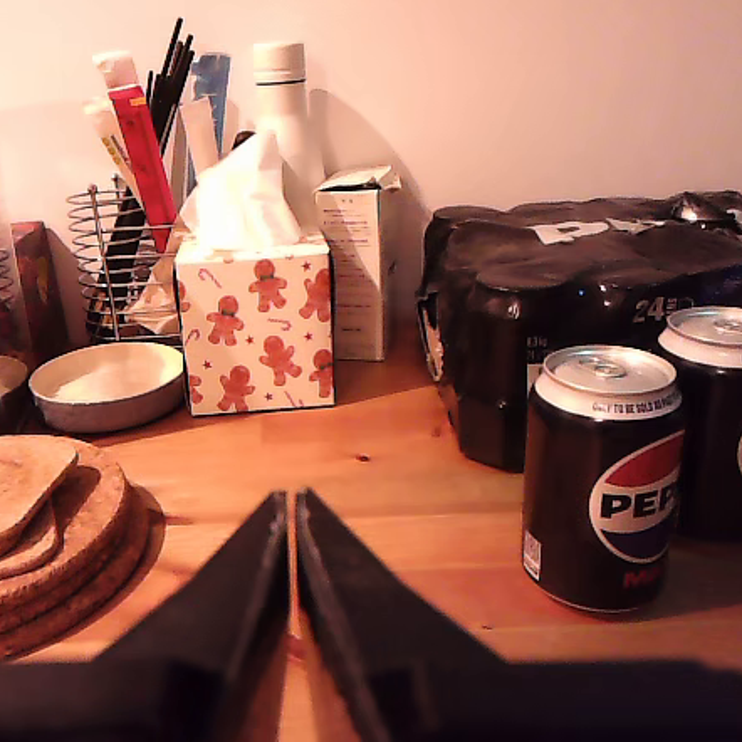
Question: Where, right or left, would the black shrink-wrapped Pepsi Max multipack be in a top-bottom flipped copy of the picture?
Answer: right

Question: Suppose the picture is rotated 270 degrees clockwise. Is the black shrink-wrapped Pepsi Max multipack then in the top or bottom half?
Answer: top

